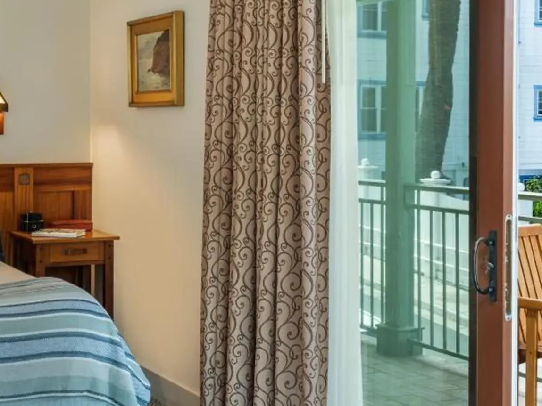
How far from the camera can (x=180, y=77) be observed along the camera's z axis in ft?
15.4

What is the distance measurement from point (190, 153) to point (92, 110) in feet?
4.04

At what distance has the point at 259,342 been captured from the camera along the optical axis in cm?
364

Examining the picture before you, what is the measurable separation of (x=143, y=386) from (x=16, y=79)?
2.40 m

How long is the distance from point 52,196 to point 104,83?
0.71m

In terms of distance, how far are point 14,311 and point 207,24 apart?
1647mm

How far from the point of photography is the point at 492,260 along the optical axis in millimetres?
3105

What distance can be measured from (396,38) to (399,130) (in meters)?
0.31

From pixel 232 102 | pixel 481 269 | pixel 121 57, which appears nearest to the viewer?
pixel 481 269

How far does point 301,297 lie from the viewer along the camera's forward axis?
3.51 m

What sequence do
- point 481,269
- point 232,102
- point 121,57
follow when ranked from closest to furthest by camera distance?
point 481,269 → point 232,102 → point 121,57

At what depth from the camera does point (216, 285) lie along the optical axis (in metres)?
3.91

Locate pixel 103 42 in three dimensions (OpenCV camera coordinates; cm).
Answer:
(-93, -89, 548)

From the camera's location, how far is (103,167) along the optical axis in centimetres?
555

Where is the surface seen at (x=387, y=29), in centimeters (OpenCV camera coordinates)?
(39, -59, 352)

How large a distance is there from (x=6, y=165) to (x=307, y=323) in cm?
258

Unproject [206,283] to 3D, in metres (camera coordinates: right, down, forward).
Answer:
(-0.26, 0.32, 3.96)

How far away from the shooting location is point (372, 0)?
3.57 metres

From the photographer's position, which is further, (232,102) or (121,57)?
(121,57)

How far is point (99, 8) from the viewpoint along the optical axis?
5.53m

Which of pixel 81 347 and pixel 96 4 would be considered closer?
pixel 81 347

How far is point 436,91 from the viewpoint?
3324mm

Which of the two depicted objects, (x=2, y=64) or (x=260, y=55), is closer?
(x=260, y=55)
